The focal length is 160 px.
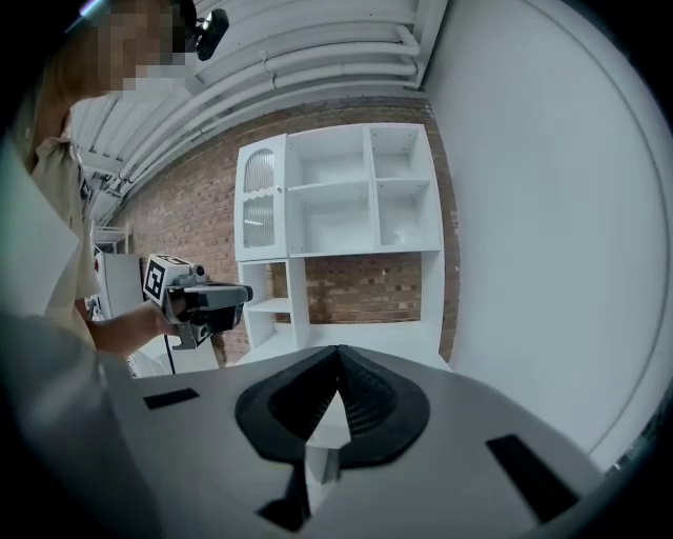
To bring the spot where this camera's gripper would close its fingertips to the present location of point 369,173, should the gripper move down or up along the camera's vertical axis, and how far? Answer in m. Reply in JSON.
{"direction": "up", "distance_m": 0.490}

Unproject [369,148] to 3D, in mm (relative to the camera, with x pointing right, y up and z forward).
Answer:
(154, 574, 655)

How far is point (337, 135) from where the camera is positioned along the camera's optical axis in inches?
27.98

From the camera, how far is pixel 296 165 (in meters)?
0.832

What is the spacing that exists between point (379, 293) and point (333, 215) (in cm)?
57.5

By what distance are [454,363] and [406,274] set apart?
81.5 cm

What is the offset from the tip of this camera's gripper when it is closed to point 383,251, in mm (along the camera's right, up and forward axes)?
(207, 127, 573)

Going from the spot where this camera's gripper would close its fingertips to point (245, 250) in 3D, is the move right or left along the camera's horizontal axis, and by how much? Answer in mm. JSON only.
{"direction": "left", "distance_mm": 468}

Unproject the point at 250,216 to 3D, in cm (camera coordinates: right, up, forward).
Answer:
(-45.2, 26.8, 74.4)

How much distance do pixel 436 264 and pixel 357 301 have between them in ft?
1.793

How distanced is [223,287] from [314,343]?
0.806 metres

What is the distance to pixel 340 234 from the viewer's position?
0.938 metres

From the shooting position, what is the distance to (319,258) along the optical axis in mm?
1047

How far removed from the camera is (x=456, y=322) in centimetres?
98.2

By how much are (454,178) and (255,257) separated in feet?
4.489

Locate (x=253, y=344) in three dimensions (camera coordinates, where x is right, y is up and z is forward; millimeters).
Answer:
(-484, -444, 803)

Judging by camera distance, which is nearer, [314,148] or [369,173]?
[369,173]

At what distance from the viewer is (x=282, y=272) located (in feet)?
3.541

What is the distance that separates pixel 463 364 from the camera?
2.708 feet

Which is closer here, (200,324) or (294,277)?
(200,324)

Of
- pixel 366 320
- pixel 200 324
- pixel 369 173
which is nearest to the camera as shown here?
pixel 200 324

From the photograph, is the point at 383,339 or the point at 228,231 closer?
the point at 383,339

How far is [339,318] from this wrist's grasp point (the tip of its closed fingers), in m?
0.998

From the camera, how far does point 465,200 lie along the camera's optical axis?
81.1 cm

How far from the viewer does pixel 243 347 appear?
1191 mm

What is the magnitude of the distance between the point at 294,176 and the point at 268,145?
0.224 m

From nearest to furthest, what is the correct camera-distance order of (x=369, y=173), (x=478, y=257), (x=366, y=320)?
(x=369, y=173)
(x=478, y=257)
(x=366, y=320)
